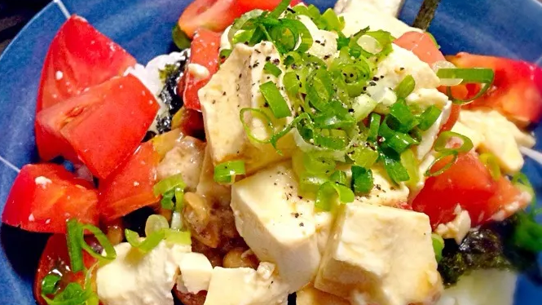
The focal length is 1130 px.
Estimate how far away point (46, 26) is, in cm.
31.9
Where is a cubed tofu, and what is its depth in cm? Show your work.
Position in the image: (236, 99)
Edges: (235, 159), (246, 45)
Size in pixels = √((246 − 235)² + (159 − 45)²) = 115 px
Real size ≈ 2.9 cm
Depth = focal length × real size / size in pixels = 1130 × 2.9 / 115 = 28.5 cm
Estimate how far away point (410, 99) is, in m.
0.284
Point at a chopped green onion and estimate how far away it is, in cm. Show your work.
Position in the image: (156, 238)
Edges: (126, 240), (191, 236)
Size in pixels = √((191 − 126)² + (240 − 236)²) = 65 px
Real size ≈ 1.6 cm
Depth = focal length × real size / size in pixels = 1130 × 1.6 / 65 = 27.8 cm
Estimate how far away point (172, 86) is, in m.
0.322
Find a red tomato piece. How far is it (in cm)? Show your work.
Position in the image: (76, 68)
Edges: (38, 152), (99, 31)
Size in pixels = √((99 − 38)² + (152 − 31)²) = 136 px
Real size ≈ 3.7 cm
Depth = focal length × real size / size in pixels = 1130 × 3.7 / 136 = 30.7 cm
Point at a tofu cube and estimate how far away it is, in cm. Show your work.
Position in the image: (380, 257)
Edges: (326, 249), (435, 267)
Size in pixels = √((435 − 326)² + (267 − 249)²) = 110 px
Real size ≈ 2.6 cm
Depth = focal length × real size / size in pixels = 1130 × 2.6 / 110 = 26.7 cm
